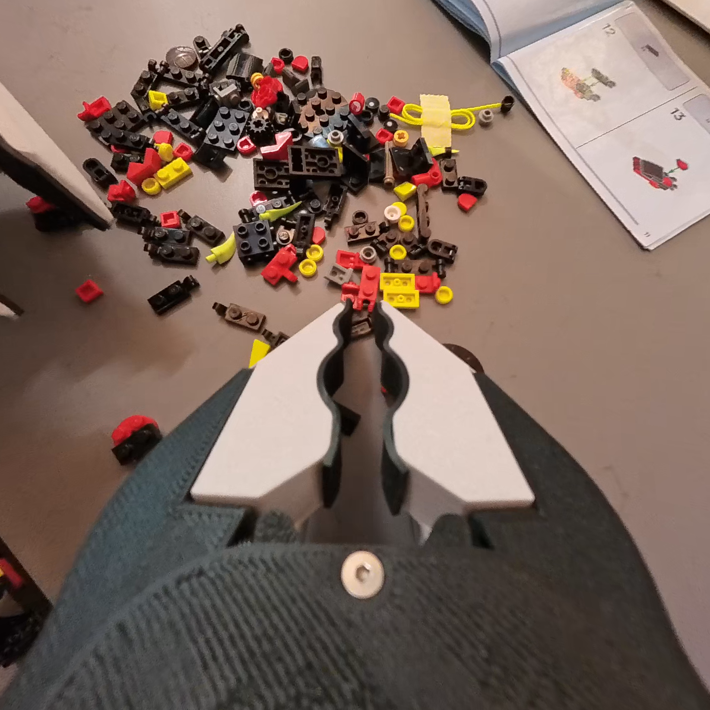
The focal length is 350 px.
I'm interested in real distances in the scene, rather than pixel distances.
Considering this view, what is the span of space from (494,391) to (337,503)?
86 millimetres

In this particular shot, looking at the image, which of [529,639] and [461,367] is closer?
[529,639]

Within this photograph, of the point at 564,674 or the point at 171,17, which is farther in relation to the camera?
the point at 171,17

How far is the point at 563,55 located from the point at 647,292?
144mm

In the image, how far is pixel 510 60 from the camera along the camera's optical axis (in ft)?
0.595

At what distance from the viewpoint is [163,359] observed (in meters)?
0.154

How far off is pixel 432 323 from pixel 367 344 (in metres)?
0.032

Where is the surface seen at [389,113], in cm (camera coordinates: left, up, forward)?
(-1.9, 12.8, 17.6)

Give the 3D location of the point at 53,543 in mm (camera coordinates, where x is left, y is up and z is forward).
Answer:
(113, -70, 140)

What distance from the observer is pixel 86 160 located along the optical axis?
0.542 feet

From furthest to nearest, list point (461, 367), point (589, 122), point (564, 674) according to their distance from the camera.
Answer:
point (589, 122) > point (461, 367) > point (564, 674)

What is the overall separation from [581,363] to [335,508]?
0.412ft

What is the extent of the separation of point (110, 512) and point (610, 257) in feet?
0.696

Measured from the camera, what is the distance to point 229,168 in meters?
0.172

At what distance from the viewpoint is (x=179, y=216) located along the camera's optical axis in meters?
0.164

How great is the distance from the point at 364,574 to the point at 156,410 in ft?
0.416

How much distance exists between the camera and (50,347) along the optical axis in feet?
0.505

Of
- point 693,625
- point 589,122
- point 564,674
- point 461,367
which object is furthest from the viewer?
point 589,122

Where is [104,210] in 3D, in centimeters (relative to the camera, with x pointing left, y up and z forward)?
(8.4, 5.0, 11.8)

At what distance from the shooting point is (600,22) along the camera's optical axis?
18.9 cm

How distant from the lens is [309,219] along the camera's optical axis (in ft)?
0.532

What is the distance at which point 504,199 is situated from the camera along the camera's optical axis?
0.171 meters
